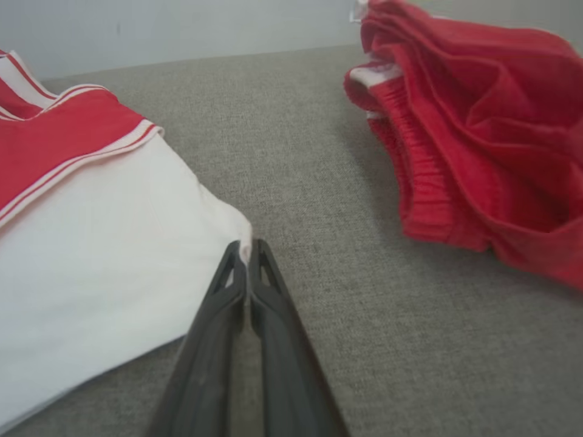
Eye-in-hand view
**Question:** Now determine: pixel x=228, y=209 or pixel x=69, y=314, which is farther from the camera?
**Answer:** Pixel x=228, y=209 lies farther out.

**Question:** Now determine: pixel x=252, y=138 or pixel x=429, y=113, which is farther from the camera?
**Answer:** Pixel x=252, y=138 lies farther out.

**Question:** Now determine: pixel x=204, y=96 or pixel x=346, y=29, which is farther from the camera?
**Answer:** Pixel x=346, y=29 lies farther out.

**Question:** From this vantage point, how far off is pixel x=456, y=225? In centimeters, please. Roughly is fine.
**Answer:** 10 centimetres, roughly.

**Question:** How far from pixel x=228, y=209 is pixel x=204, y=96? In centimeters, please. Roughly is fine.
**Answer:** ~12 centimetres

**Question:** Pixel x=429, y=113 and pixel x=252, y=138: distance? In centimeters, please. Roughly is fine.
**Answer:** Around 10 centimetres, point to point.

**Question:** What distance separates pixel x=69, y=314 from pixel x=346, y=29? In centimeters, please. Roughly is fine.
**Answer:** It comes to 48 centimetres.

